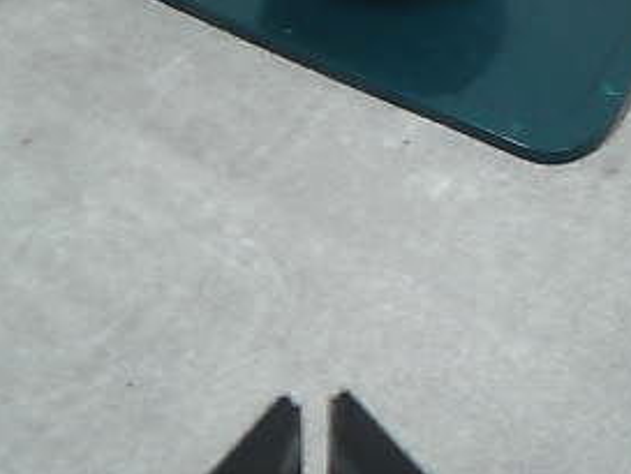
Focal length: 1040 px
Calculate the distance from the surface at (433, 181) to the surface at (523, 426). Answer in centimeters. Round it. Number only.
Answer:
10
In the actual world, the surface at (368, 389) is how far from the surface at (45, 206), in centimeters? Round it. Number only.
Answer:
15
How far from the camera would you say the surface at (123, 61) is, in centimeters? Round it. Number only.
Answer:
46
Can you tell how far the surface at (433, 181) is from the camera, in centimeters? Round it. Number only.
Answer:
41
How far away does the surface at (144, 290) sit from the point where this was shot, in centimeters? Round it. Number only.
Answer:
40
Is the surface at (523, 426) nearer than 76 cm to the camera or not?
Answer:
Yep.
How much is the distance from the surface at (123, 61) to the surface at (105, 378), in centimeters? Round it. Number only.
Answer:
15
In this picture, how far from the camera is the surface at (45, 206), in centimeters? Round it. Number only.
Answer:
42
